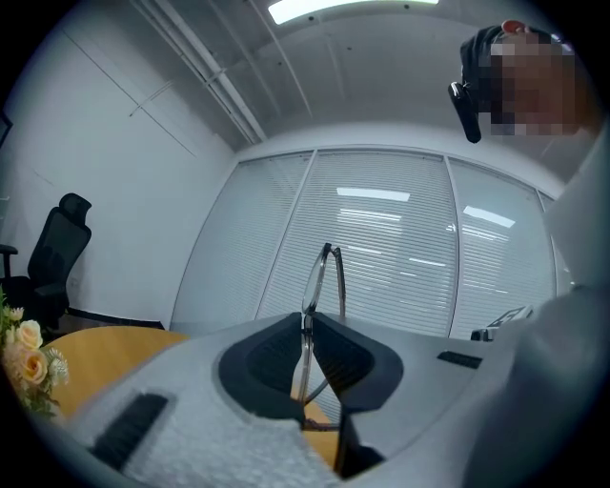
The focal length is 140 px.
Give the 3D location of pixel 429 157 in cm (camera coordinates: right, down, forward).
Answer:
(98.0, -66.8, 83.2)

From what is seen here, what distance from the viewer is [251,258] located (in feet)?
3.342

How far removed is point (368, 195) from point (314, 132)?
1063mm

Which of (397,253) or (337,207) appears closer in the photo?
(397,253)

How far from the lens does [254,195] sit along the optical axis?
1.273 m

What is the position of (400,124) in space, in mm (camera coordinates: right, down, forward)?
(928, -1150, 1015)

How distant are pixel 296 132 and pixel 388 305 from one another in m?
1.886

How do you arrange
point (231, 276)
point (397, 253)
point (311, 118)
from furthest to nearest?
point (311, 118), point (231, 276), point (397, 253)

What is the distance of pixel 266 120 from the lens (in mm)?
1923

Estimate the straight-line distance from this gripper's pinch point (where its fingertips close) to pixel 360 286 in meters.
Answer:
0.702

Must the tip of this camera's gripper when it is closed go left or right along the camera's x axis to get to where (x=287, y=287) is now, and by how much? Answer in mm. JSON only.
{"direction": "left", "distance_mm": 121}

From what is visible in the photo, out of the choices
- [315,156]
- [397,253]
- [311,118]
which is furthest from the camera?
[311,118]

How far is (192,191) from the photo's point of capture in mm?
1368

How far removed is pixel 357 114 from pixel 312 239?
1.564 metres

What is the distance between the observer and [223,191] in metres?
1.542

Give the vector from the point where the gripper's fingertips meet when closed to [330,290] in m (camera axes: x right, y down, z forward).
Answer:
(0.128, 0.217, 0.660)

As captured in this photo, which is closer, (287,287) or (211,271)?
(287,287)

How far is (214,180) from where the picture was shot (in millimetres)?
1608

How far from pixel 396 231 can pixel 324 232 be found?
1.423 feet

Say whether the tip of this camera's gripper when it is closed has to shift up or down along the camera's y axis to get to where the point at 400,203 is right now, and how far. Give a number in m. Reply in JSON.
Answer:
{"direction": "up", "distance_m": 0.298}

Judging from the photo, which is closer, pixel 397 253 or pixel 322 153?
pixel 397 253

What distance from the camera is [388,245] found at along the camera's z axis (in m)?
0.747

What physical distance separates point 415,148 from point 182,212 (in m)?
2.336

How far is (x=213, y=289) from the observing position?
105.2 centimetres

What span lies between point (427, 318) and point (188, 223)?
7.224 feet

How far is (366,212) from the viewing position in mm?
862

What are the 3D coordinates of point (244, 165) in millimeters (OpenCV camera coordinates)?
(-766, -957, 1596)
